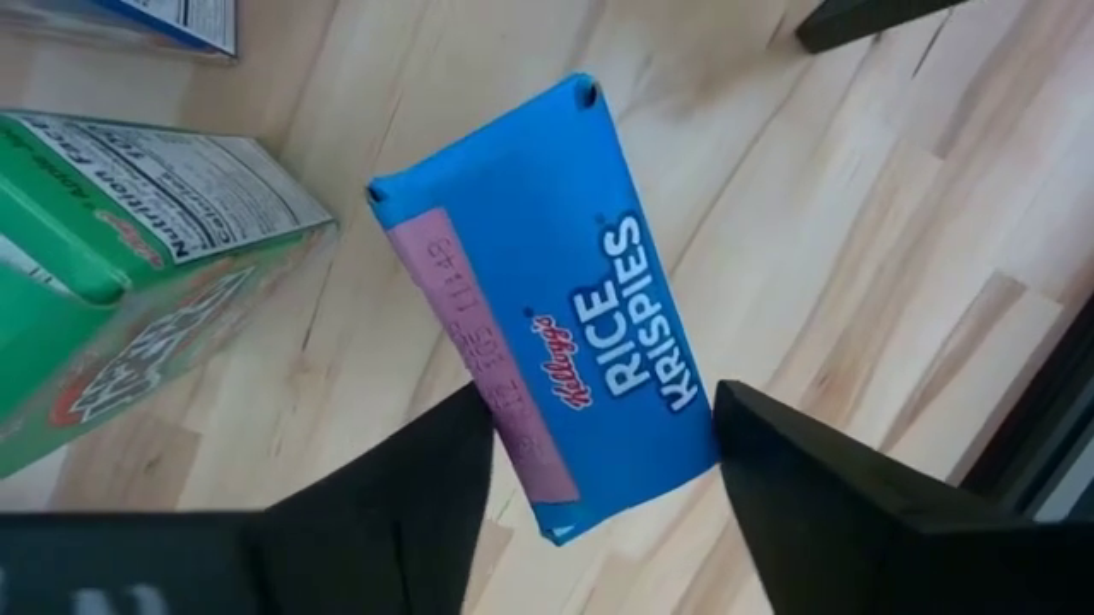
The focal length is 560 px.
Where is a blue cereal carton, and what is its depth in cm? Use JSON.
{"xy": [510, 216], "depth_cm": 7.9}
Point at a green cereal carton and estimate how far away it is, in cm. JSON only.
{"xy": [161, 224], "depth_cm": 10.5}
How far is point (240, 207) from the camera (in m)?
0.138
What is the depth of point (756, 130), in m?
0.209
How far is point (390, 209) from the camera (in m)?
0.079
